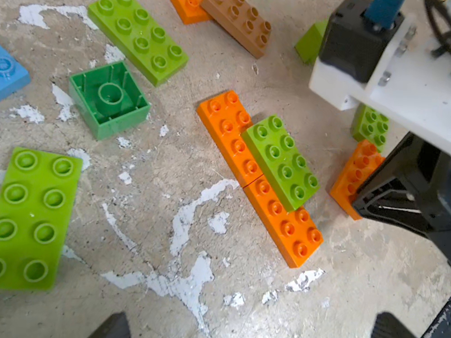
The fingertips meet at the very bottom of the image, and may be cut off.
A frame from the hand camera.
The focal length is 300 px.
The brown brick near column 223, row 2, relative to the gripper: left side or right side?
left
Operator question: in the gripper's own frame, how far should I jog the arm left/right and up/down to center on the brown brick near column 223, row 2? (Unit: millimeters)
24 millimeters to the left, then 83 millimeters up
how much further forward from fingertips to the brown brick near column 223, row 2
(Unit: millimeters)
204 millimeters
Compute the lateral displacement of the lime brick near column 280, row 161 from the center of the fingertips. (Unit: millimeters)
19 millimeters to the right
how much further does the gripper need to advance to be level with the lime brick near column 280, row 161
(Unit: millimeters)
134 millimeters
